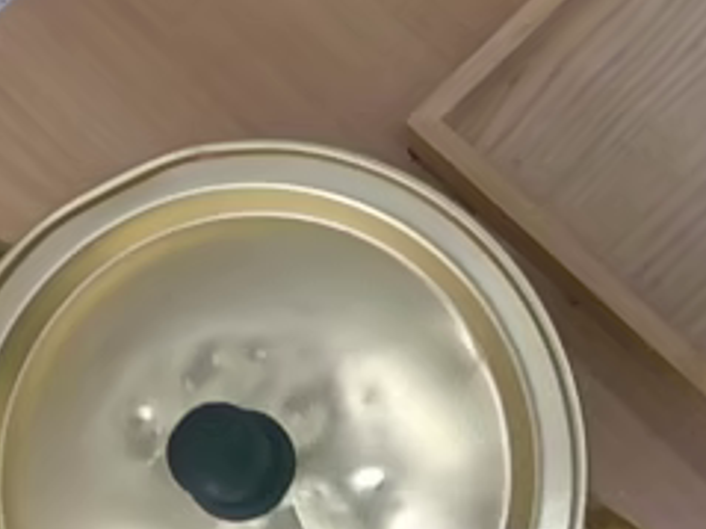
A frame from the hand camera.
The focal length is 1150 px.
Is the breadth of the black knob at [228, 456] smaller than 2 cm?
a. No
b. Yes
a
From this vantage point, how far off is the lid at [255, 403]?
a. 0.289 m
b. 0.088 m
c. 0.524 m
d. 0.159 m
a
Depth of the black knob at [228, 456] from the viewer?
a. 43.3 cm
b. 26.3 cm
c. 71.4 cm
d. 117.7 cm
b
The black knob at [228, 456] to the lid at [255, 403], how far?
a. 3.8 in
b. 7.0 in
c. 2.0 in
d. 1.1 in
d
